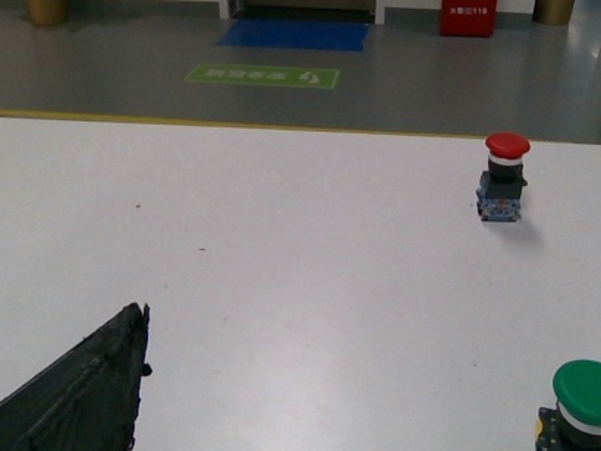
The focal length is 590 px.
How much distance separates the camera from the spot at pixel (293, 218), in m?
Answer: 0.528 m
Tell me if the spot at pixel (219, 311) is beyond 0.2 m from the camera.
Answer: Yes
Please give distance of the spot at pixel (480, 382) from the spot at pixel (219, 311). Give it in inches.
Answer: 7.3 in
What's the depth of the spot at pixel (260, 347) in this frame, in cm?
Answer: 39.9 cm
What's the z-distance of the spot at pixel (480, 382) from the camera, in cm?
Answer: 36.7 cm
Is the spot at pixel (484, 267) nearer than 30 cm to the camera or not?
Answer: No
